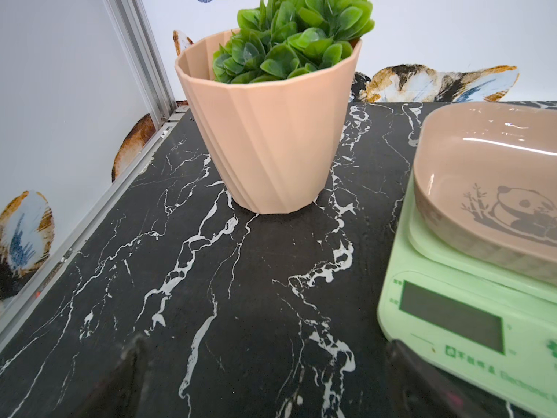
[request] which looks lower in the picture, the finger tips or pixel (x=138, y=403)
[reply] Pixel (x=138, y=403)
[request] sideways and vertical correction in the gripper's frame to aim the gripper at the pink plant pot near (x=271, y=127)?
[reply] 0.3 cm right, then 6.4 cm up
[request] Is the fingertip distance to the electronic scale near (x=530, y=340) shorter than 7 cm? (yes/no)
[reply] No
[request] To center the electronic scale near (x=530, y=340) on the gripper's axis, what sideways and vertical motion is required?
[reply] 14.4 cm right, then 3.0 cm down
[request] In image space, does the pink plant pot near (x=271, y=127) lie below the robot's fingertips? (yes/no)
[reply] No
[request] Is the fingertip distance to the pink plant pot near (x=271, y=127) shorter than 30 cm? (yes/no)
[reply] Yes
